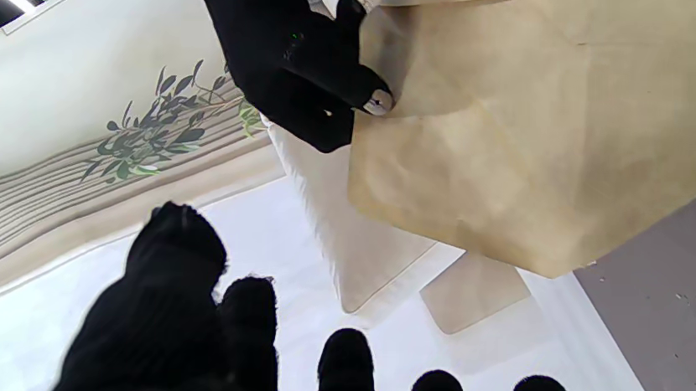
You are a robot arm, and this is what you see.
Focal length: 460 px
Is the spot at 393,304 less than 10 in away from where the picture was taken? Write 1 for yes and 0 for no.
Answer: 0
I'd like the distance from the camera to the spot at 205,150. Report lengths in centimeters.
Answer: ~80.1 cm
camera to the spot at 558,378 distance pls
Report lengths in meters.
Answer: ~0.492 m
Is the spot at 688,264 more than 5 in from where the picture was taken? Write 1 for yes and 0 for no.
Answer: 1
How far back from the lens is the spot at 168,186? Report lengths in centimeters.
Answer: ~76.7 cm
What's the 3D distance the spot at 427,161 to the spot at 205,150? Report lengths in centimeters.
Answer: ~62.2 cm
